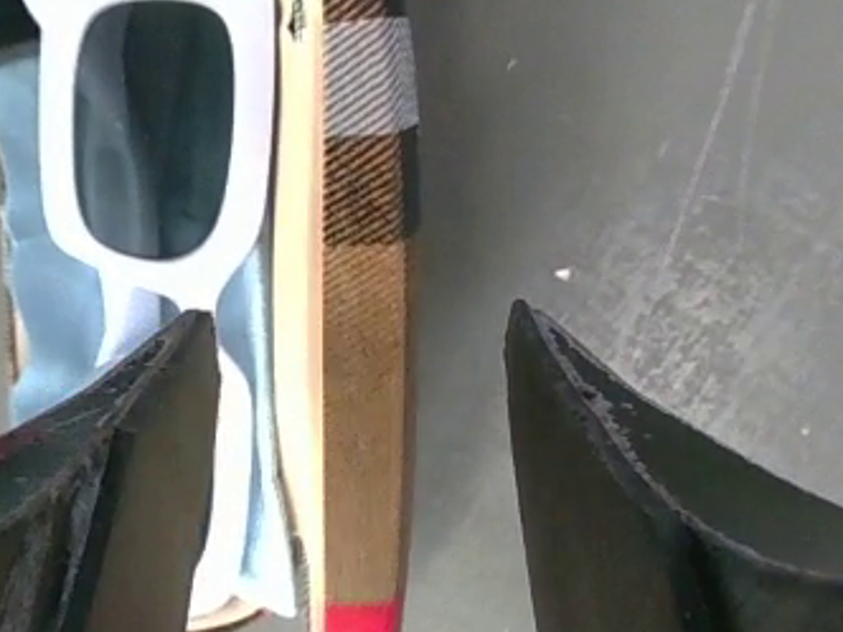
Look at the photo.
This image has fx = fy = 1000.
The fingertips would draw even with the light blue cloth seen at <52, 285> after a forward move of 1.4 in.
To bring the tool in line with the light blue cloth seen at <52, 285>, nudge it left.
